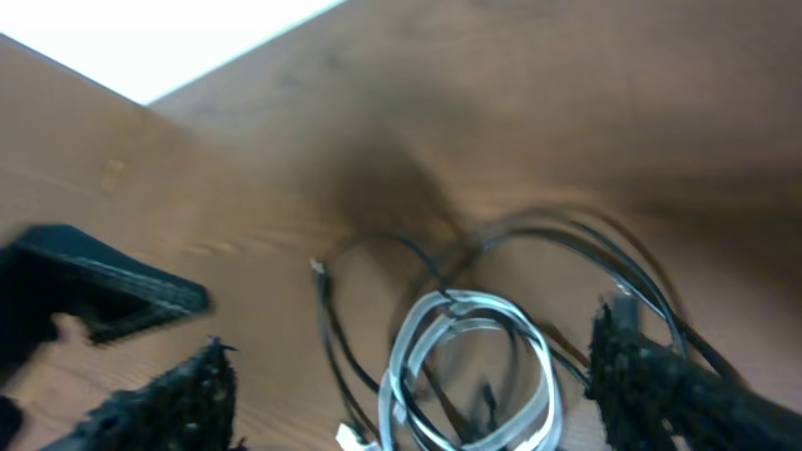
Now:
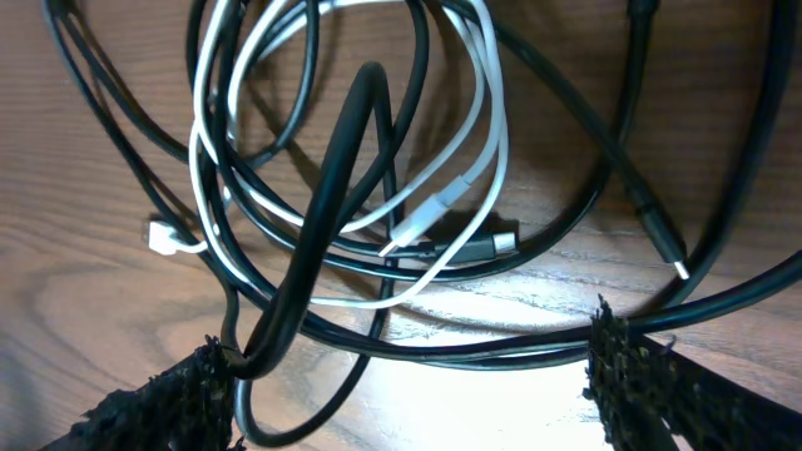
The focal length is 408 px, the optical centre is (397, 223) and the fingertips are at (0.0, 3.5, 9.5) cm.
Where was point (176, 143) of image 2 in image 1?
[370, 379]
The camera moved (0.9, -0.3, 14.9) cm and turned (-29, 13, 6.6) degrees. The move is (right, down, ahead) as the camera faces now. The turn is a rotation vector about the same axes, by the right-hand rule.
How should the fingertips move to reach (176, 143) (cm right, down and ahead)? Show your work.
Match in image 1: (370, 379)
Lens distortion: small
With the camera's turn undone = (370, 379) rotated by (29, -13, -6.6) degrees = (283, 174)
Disparity in x = 283 − 176 = 107 px
Pixels from centre = 283 − 397 = -114 px
Depth = (focal length × move right − pixels from centre × move ahead) / disparity = (408 × 0.9 − (-114) × 14.9) / 107 = (367.2 − (-1698.6)) / 107 = 2065.8 / 107 = 19.3 cm
Right of the camera = (x − centre x) × depth / focal length = (176 − 397) × 19.3 / 408 = -10.5 cm
Down from the camera = (y − centre y) × depth / focal length = (143 − 223) × 19.3 / 408 = -3.8 cm
From the fingertips = (right, down, depth) − fingertips = (-10.5, -3.8, 19.3) − (0.0, 3.5, 9.5) = (-10.5, -7.3, 9.8) cm
If I closed now, would that point be between the fingertips? no
